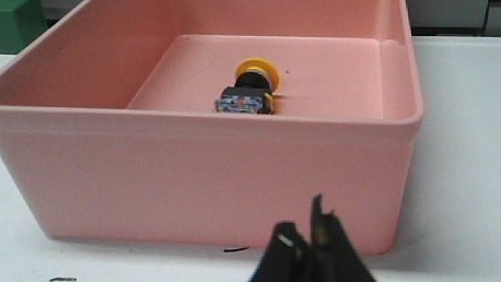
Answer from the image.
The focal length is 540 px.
How far left or right of the fingertips is the pink bin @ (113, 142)? Reply in plain English.
Should be 4.0 inches to the left.

How far away does the pink bin sit from the point where this was shot? Reply in plain English.
The pink bin sits about 11.1 inches away.

